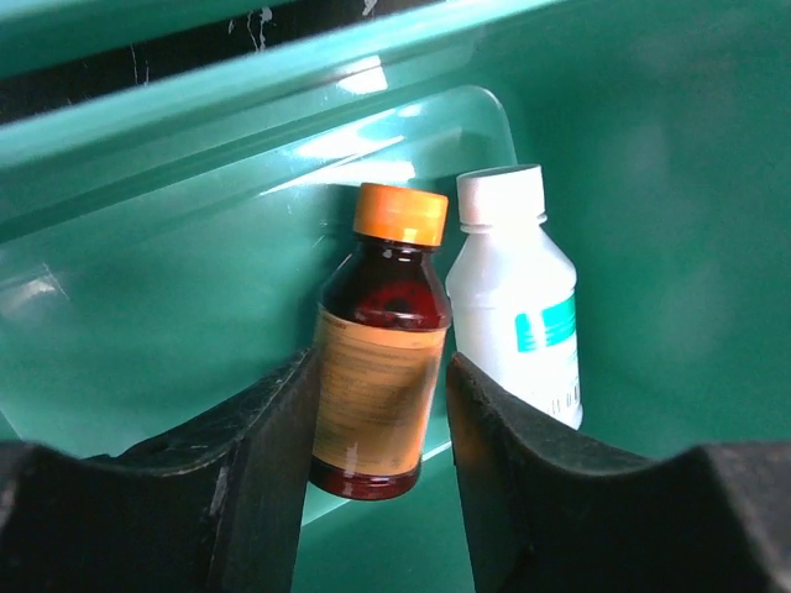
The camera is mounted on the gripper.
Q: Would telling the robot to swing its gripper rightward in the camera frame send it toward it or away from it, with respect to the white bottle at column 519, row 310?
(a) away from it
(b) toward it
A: b
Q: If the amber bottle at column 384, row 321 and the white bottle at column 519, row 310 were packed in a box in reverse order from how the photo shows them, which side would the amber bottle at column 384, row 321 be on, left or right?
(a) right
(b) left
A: a
